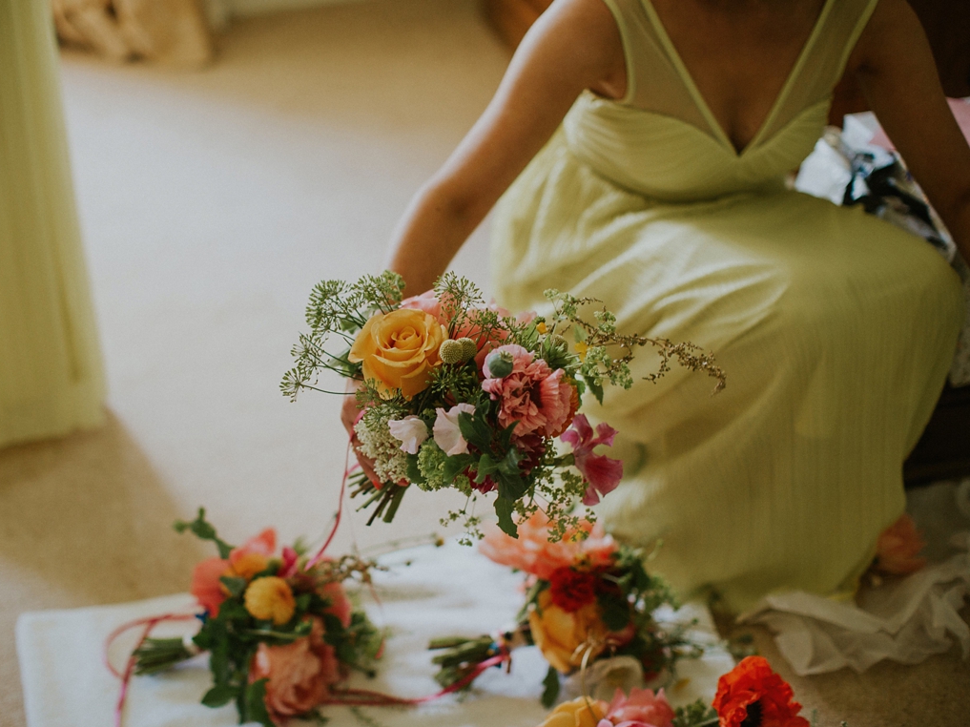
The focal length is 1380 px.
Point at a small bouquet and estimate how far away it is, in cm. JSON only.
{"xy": [473, 392], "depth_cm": 106.3}
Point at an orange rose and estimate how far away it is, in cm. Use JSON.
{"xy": [399, 350], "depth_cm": 105.6}
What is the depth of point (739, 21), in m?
1.46
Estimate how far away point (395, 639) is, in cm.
158.1
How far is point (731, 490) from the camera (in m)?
1.51
